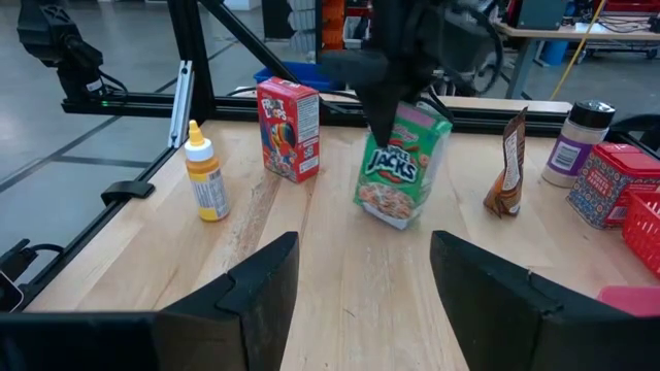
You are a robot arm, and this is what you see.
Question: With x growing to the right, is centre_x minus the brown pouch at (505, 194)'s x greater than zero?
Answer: No.

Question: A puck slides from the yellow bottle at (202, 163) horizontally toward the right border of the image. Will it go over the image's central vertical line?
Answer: Yes.

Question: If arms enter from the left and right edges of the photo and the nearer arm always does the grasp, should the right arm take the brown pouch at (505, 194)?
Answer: Yes.

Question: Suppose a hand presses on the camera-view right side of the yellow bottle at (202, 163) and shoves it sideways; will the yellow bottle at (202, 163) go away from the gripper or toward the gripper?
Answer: Away from the gripper.

